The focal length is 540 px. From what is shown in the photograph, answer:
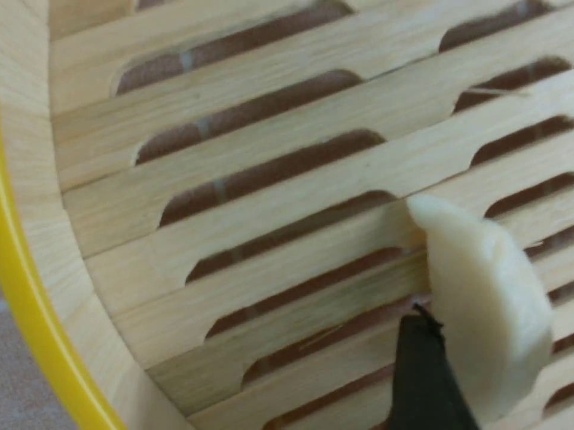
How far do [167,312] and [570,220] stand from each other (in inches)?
4.12

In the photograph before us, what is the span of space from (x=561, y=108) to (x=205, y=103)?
90 millimetres

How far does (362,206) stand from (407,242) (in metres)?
0.015

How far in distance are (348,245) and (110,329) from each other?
0.058 meters

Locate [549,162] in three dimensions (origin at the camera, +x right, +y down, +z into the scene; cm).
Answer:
(6.8, -1.4, 13.7)

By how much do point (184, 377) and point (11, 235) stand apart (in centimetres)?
6.0

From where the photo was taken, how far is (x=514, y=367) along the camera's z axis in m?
0.116

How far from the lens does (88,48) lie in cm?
11.7

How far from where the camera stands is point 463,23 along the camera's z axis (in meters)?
0.130

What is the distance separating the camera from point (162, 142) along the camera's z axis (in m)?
0.124

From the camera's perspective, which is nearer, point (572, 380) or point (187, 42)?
point (187, 42)

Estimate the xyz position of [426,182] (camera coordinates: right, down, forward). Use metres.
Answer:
(0.035, -0.008, 0.132)

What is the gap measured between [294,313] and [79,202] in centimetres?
5.5

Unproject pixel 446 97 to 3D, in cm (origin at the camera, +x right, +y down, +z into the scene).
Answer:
(3.9, -2.9, 13.1)

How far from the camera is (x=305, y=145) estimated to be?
127mm

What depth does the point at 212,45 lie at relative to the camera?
0.124m

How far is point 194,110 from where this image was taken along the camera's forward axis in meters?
0.122

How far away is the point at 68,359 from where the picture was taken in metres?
0.087

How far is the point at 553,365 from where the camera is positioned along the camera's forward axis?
142 millimetres

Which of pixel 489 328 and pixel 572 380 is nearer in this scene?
pixel 489 328

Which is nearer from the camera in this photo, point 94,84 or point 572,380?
point 94,84
